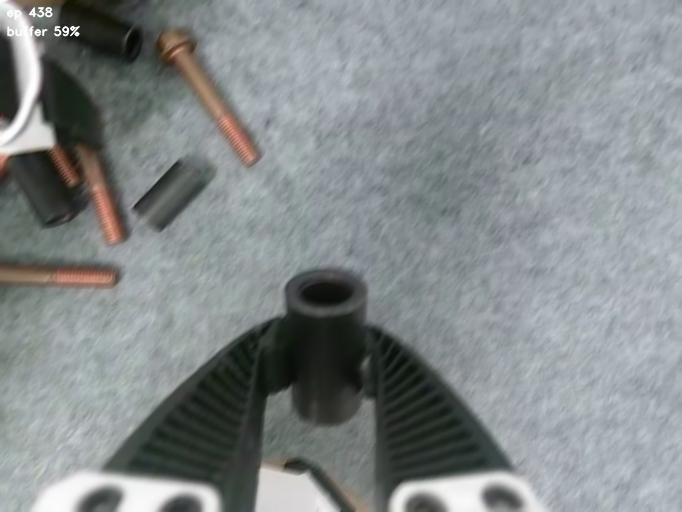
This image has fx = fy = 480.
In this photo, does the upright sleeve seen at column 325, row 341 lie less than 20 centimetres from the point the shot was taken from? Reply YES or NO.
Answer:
YES
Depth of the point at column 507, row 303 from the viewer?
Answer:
Roughly 27.4 centimetres
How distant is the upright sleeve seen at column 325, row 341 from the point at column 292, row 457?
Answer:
Roughly 17.0 centimetres
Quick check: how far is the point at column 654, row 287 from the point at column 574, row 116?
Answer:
Roughly 11.1 centimetres
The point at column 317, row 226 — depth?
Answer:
Roughly 26.2 centimetres
